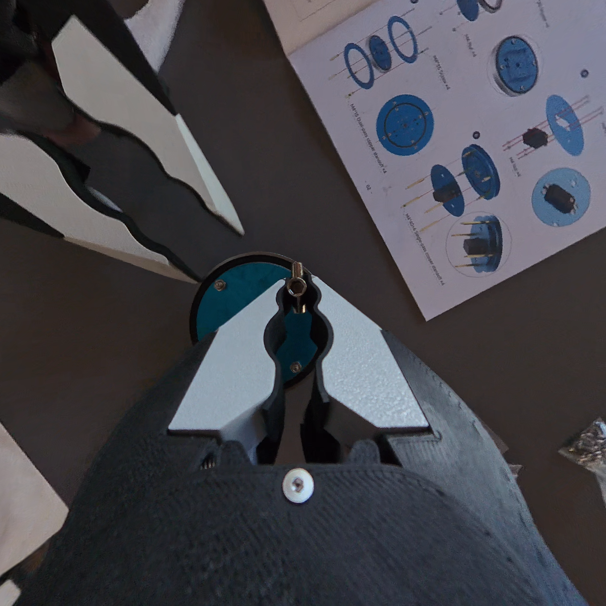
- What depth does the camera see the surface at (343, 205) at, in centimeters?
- About 18.7 cm from the camera.
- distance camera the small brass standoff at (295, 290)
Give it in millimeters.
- The depth is 127 mm.
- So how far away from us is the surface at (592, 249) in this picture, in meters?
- About 0.186 m.
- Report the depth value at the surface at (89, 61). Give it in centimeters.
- I'd say 10.2 cm.
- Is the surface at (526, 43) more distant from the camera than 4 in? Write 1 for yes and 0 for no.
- 1
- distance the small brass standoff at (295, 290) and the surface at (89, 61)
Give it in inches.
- approx 4.8 in
